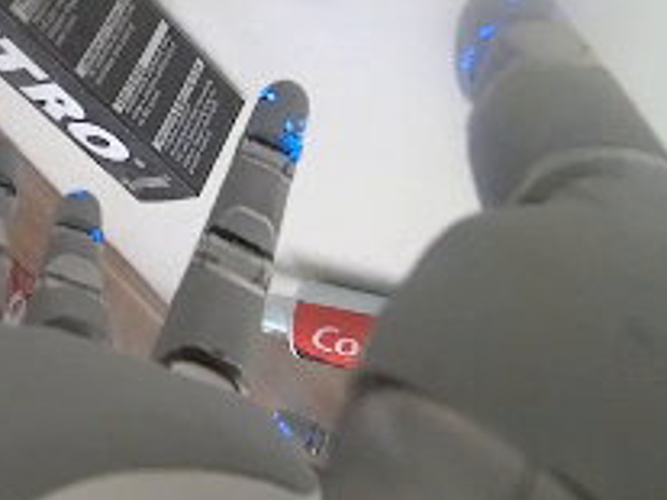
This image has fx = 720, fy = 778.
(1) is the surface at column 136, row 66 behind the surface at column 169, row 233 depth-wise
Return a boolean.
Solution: false
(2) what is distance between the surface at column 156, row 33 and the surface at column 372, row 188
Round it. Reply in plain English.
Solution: Going straight from the surface at column 156, row 33 to the surface at column 372, row 188 covers 0.10 metres.
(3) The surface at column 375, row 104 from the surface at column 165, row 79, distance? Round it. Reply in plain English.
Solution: The segment joining the surface at column 375, row 104 and the surface at column 165, row 79 has a length of 0.07 metres.
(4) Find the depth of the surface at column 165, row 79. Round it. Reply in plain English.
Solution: From where the picture was taken, the surface at column 165, row 79 is about 0.24 metres away.
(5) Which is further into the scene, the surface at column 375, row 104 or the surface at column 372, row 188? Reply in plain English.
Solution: Between the surface at column 372, row 188 and the surface at column 375, row 104, the one that lies farther from the camera is the surface at column 372, row 188.
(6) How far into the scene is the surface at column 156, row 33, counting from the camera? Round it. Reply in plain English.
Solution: The camera is separated from the surface at column 156, row 33 by 0.24 metres.
